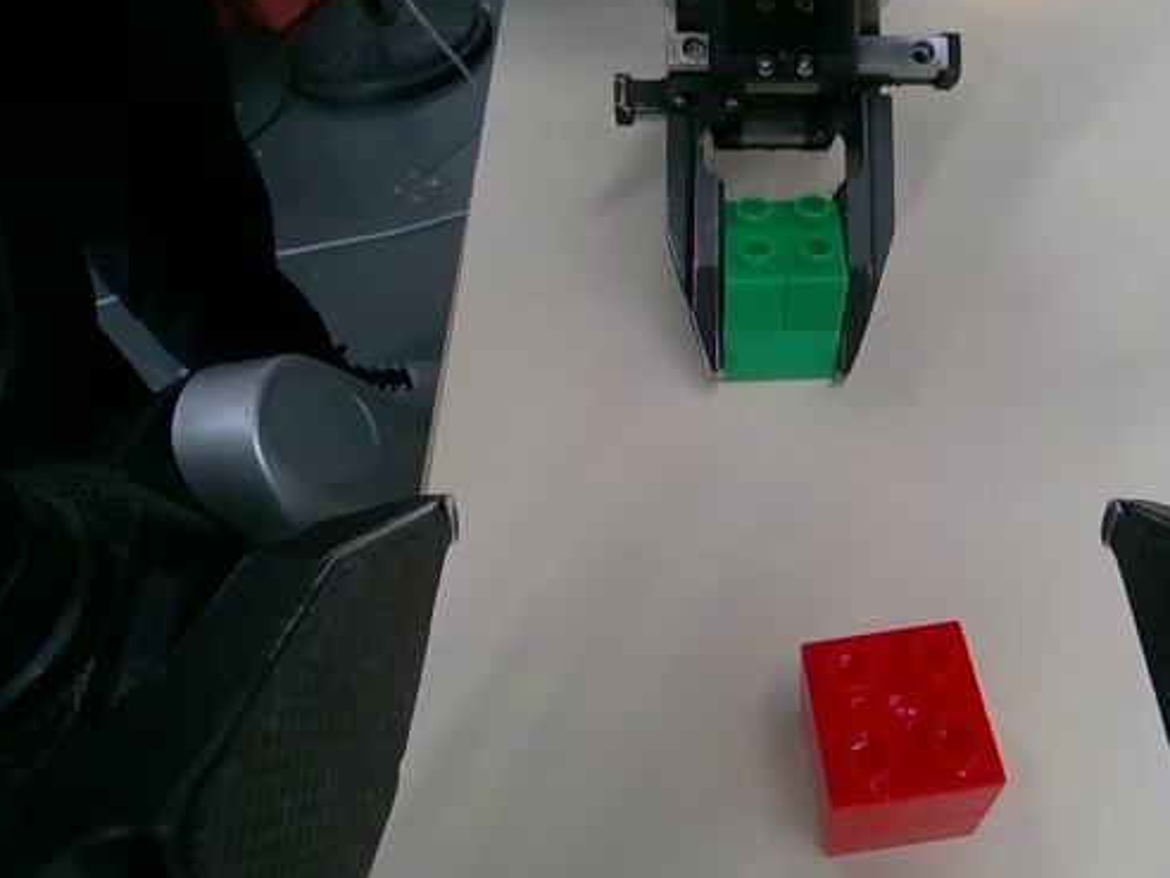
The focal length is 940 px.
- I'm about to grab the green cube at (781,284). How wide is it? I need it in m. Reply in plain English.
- 0.029 m or so.
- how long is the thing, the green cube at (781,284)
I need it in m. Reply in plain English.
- Roughly 0.046 m at its longest.
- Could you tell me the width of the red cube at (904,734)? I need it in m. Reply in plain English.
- Close to 0.030 m.
